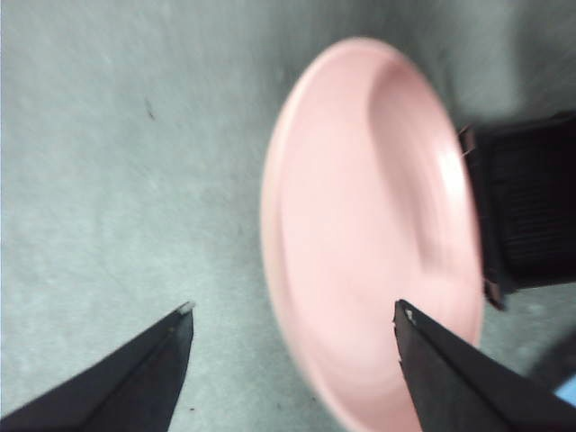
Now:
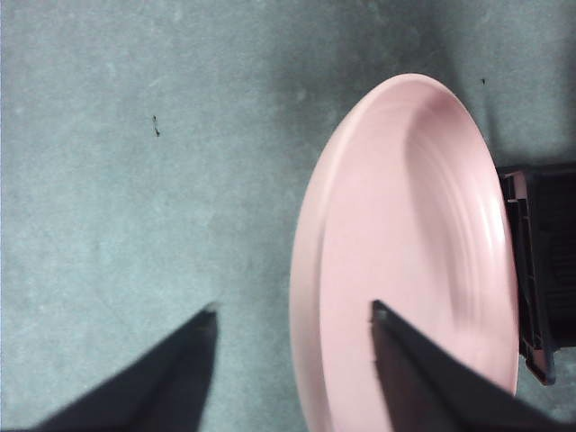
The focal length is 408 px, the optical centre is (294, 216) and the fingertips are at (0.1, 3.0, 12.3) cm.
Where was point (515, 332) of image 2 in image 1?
[478, 275]
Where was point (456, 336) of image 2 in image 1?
[424, 279]
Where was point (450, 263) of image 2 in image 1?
[416, 217]
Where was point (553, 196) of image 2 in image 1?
[507, 153]
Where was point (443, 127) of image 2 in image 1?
[401, 92]
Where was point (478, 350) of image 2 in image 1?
[445, 292]
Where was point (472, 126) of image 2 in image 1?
[426, 90]
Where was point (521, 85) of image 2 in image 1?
[475, 56]
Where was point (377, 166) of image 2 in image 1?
[343, 125]
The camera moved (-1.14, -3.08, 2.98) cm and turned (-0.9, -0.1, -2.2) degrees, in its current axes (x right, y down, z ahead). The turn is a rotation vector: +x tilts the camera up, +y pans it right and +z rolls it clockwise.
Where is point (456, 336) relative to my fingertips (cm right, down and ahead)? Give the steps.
Match in image 1: (424, 279)
Lens distortion: small
Without the rotation = (424, 279) rotated by (0.9, 0.1, 2.2) degrees = (422, 277)
Shift in y = 277 - 336 = -59 px
Pixels from centre = 277 - 216 = 61 px
Depth = (focal length * move down - pixels from centre * move ahead) / shift = (408 * (-3.08) - 61 * 2.98) / (-59) = (-1256.64 - 181.78) / (-59) = -1438.42 / (-59) = 24.4 cm
Right of the camera = (x - centre x) * depth / focal length = (456 - 294) * 24.4 / 408 = 9.7 cm
Down from the camera = (y - centre y) * depth / focal length = (336 - 216) * 24.4 / 408 = 7.2 cm
From the fingertips = (right, down, depth) - fingertips = (9.7, 7.2, 24.4) - (0.1, 3.0, 12.3) = (9.6, 4.2, 12.1) cm
Between the fingers? no
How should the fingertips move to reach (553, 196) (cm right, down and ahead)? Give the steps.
Match in image 1: (507, 153)
Lens distortion: small
Without the rotation = (507, 153) rotated by (0.9, 0.1, 2.2) degrees = (511, 155)
Shift in x = 511 - 553 = -42 px
Pixels from centre = 511 - 294 = 217 px
Depth = (focal length * move right - pixels from centre * move ahead) / shift = (408 * (-1.14) - 217 * 2.98) / (-42) = (-465.12 - 646.66) / (-42) = -1111.78 / (-42) = 26.5 cm
Right of the camera ~ 16.7 cm
Down from the camera ~ -1.3 cm
From the fingertips = (right, down, depth) - fingertips = (16.7, -1.3, 26.5) - (0.1, 3.0, 12.3) = (16.6, -4.3, 14.2) cm
Between the fingers? no
